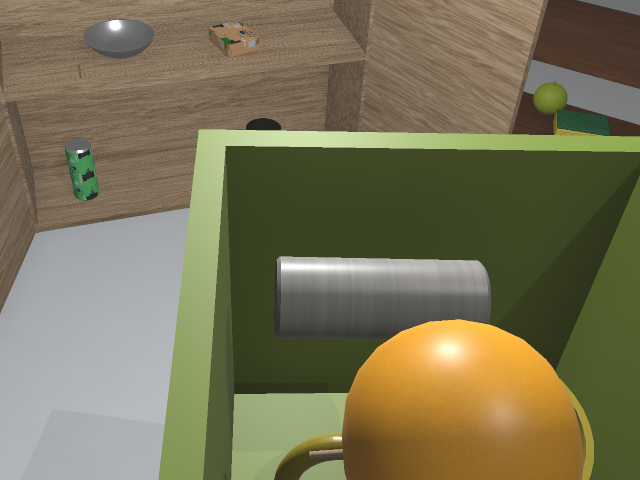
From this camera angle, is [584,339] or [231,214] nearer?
[231,214]

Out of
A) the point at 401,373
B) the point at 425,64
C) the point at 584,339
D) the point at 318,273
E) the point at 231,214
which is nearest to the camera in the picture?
the point at 401,373

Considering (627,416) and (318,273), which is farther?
(627,416)

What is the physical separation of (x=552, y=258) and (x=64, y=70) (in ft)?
4.169

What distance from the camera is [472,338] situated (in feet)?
0.702

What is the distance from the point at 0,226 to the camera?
1380 mm

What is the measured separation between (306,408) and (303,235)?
11.9cm

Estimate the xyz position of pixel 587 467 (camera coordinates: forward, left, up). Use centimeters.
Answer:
(27.0, -9.6, -8.2)

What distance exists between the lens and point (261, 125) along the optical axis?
1720 millimetres

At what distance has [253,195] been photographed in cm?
31.9

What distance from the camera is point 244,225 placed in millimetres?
331

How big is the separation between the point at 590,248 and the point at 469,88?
1075mm

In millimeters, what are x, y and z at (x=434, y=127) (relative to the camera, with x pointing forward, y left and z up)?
(1490, -228, 224)

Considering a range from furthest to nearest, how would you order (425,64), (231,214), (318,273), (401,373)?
(425,64) > (231,214) > (318,273) > (401,373)

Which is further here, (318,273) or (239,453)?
(239,453)

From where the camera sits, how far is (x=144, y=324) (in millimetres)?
1404

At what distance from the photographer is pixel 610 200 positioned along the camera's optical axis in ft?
1.090

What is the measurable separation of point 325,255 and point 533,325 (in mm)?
122

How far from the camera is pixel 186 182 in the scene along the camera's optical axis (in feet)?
5.586

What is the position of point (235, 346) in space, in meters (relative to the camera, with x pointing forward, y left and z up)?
(0.386, 0.044, -0.055)

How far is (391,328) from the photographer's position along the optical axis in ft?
0.962

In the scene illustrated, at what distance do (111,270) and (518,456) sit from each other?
1.391 metres

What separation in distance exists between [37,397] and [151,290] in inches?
11.77
